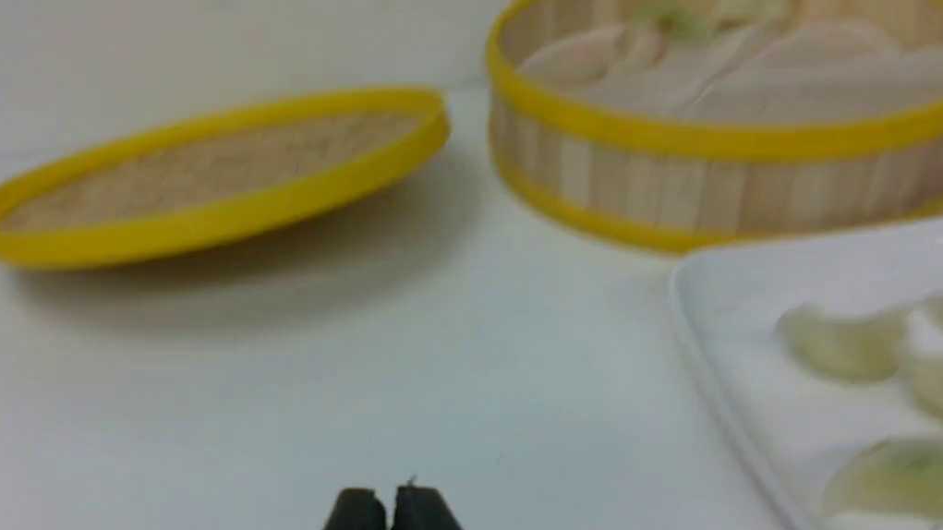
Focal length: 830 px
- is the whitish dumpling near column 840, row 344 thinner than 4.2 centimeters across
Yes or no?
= Yes.
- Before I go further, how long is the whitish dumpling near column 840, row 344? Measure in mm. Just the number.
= 45
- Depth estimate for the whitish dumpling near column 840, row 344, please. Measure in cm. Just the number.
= 32
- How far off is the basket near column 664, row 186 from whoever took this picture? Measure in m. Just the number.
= 0.39
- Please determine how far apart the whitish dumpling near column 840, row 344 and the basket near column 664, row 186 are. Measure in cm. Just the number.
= 11
